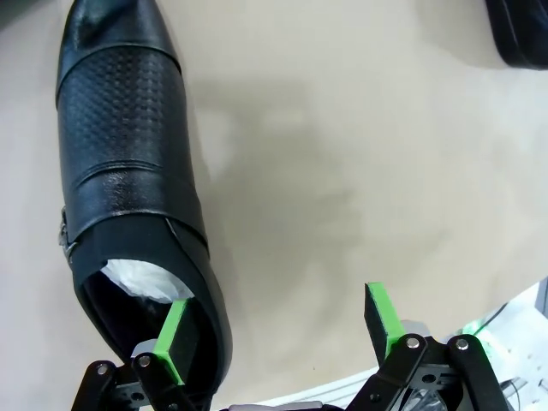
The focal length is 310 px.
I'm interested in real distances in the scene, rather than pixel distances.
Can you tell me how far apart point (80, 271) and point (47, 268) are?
132mm

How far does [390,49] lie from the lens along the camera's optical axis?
0.204m

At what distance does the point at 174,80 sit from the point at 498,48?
291 mm

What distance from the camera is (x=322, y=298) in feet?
0.821

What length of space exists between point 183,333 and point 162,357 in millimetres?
25

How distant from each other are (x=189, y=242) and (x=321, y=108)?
0.436ft

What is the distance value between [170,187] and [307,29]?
146mm

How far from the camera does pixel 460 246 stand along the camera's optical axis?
26.3 cm

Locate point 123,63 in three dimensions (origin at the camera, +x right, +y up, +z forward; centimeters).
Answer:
(-7.9, 7.7, 13.8)

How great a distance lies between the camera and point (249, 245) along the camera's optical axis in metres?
0.227

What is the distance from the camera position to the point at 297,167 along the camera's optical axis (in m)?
0.217

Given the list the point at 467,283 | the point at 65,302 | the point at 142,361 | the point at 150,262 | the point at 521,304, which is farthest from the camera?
the point at 521,304

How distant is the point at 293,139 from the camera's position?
0.212 meters

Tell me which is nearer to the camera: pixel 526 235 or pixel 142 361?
pixel 142 361

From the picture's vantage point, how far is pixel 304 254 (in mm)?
237

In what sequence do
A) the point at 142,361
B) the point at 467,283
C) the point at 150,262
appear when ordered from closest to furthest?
the point at 142,361, the point at 150,262, the point at 467,283

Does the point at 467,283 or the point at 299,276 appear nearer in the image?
the point at 299,276

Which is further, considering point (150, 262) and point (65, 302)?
point (65, 302)

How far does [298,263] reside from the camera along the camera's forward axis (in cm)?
23.8

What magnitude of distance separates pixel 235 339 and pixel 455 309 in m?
0.233

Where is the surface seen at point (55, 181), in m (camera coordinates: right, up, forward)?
(-0.162, 0.021, 0.189)

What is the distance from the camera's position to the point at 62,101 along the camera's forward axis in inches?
5.54

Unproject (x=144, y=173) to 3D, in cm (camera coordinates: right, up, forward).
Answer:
(-5.8, 1.6, 13.0)
